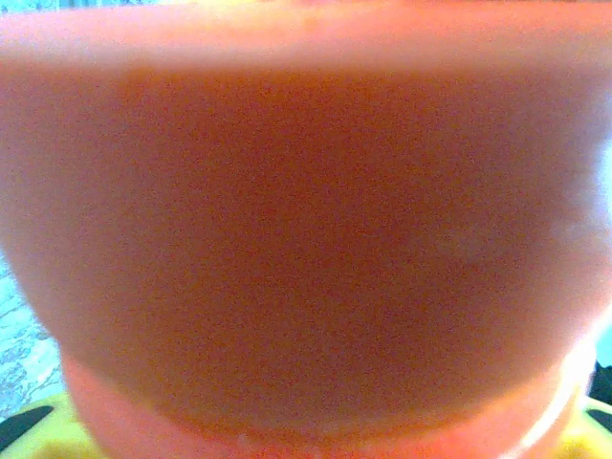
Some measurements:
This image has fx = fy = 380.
The picture puts the spot at pixel (15, 390) at a depth of 32 cm.
The spot at pixel (39, 345) appears at a camera distance of 35 cm.
Judging by eye, the spot at pixel (1, 314) is 37 cm from the camera.
From the lens, the spot at pixel (28, 387) is about 32 cm away.
The segment joining the spot at pixel (28, 387) and the spot at pixel (39, 345) has a length of 4 cm.
